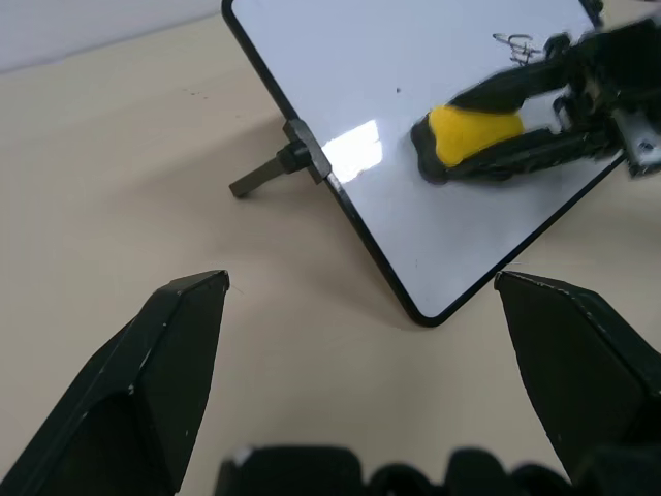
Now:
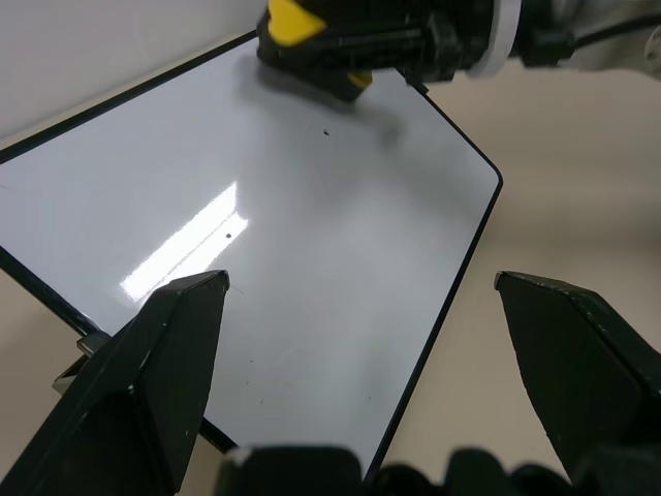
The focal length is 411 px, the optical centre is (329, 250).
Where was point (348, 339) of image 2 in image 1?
[469, 201]
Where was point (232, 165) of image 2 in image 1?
[413, 37]
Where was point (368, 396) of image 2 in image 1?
[473, 248]
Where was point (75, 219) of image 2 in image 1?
[298, 38]
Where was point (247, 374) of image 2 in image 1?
[389, 191]
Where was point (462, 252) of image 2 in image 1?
[585, 178]
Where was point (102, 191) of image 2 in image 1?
[318, 25]
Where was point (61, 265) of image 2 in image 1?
[284, 66]
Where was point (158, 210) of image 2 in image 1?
[353, 52]
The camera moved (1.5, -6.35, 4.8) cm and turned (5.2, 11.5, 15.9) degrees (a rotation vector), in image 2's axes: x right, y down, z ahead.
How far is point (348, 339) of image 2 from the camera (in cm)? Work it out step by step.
In image 1: (469, 201)
Lens distortion: small
With the camera's turn undone = (469, 201) rotated by (-5.2, -11.5, -15.9) degrees = (369, 216)
Disparity in y = 216 − 339 = -123 px
Pixels from centre = 216 − 250 = -34 px
Depth = (focal length × move down − pixels from centre × move ahead) ÷ disparity = (411 × (-6.35) − (-34) × 4.8) ÷ (-123) = (-2609.85 − (-163.2)) ÷ (-123) = -2446.65 ÷ (-123) = 19.9 cm
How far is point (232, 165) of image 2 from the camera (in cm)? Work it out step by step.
In image 1: (413, 37)
Lens distortion: small
With the camera's turn undone = (413, 37) rotated by (-5.2, -11.5, -15.9) degrees = (275, 80)
Disparity in y = 80 − 165 = -85 px
Pixels from centre = 80 − 250 = -170 px
Depth = (focal length × move down − pixels from centre × move ahead) ÷ disparity = (411 × (-6.35) − (-170) × 4.8) ÷ (-85) = (-2609.85 − (-816)) ÷ (-85) = -1793.85 ÷ (-85) = 21.1 cm
